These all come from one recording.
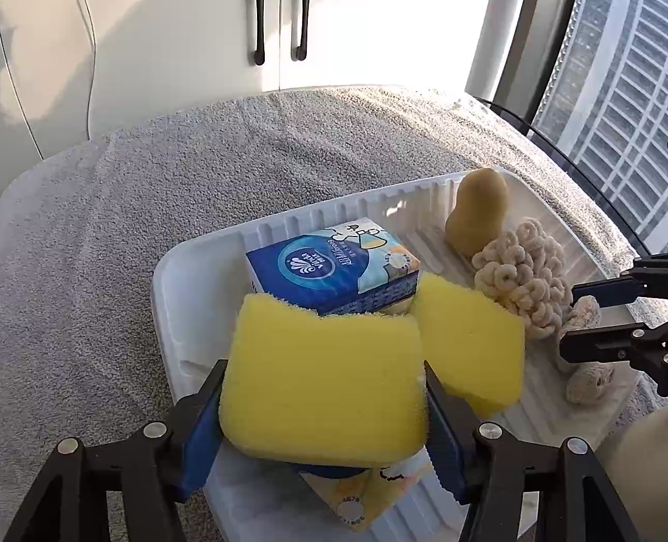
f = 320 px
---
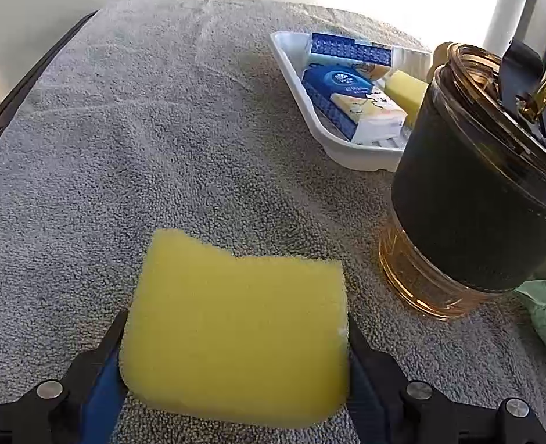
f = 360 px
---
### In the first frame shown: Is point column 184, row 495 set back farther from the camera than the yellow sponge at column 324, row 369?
no

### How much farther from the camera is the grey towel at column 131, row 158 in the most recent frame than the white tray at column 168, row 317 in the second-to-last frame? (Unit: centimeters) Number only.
8.2

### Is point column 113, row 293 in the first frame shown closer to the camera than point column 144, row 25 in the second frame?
yes

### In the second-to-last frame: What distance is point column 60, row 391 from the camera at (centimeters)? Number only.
12.0

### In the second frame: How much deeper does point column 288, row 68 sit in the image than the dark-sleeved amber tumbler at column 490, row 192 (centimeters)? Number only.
15.2

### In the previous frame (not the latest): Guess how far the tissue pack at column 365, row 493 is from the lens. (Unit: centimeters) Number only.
9.5

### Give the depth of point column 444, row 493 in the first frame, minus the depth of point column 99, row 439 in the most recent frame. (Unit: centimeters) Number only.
5.1

